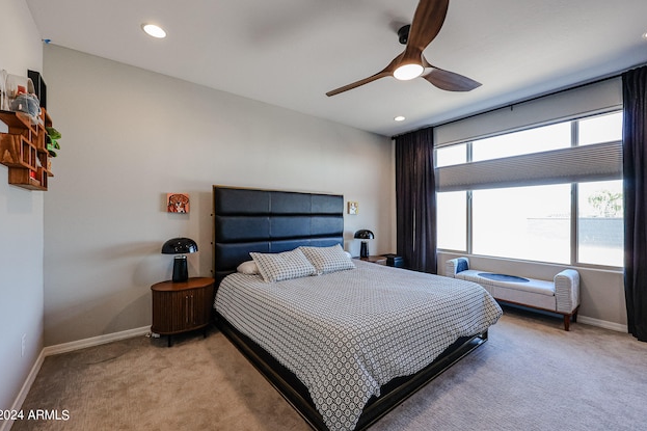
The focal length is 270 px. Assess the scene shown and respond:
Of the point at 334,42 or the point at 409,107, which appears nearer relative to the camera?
the point at 334,42

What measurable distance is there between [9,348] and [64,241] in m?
1.14

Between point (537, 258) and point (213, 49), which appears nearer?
point (213, 49)

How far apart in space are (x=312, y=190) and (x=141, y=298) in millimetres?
2583

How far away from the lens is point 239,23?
224cm

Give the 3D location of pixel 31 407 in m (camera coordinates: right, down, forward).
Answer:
(-1.99, 1.31, 1.88)

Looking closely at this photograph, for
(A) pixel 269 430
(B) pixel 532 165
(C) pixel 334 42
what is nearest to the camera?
(A) pixel 269 430

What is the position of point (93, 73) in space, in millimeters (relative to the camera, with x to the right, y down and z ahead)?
(-2303, -1429, 2726)

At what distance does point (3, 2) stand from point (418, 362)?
3522 mm

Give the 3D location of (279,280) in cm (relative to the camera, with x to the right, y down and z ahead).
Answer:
(-46, 69, 286)

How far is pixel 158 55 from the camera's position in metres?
2.71

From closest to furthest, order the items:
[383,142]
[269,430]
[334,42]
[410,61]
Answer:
[269,430] → [410,61] → [334,42] → [383,142]

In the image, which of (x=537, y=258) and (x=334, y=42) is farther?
(x=537, y=258)

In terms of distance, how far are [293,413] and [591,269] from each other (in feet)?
12.6

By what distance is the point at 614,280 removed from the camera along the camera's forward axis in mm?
3095

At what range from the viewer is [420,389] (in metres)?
2.05

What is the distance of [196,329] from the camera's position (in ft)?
9.40

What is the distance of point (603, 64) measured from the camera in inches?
110

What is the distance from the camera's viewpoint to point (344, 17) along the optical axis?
2136mm

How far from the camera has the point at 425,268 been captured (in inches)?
187

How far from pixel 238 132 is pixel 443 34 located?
256 centimetres

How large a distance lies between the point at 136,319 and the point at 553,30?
15.9 ft

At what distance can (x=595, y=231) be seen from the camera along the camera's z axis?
128 inches
